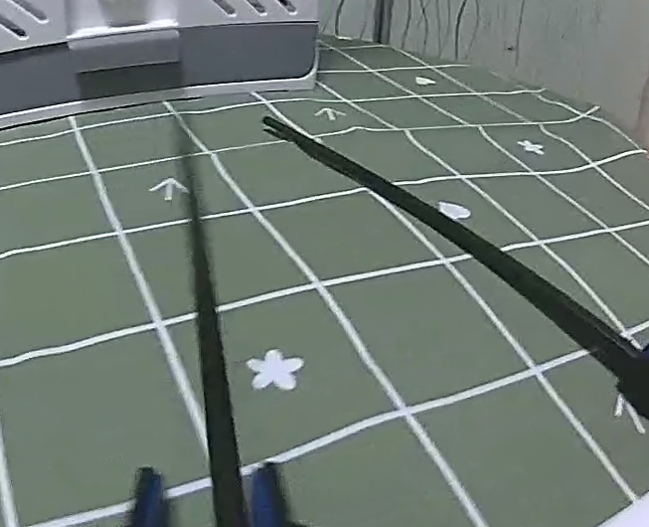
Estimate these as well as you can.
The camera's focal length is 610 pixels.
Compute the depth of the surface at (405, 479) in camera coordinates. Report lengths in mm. 132 millimeters
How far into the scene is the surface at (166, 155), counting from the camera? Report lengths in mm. 246 millimeters
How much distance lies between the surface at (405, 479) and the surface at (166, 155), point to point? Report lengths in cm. 17.0 centimeters
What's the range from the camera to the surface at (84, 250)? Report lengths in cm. 18.6 centimeters
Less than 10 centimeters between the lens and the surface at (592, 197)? No
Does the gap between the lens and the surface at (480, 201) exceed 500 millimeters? No
